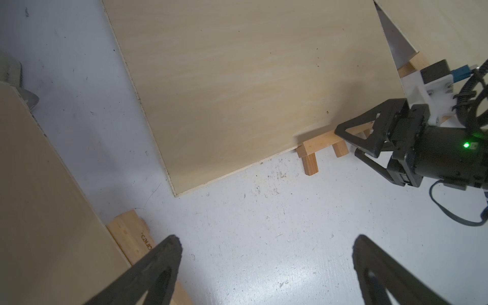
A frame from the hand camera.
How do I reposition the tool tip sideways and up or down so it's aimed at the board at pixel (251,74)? left by 2 mm; up by 78 mm
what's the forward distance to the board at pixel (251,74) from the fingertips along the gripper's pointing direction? about 213 mm
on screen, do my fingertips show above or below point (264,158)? below
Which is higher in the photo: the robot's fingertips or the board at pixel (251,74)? the board at pixel (251,74)
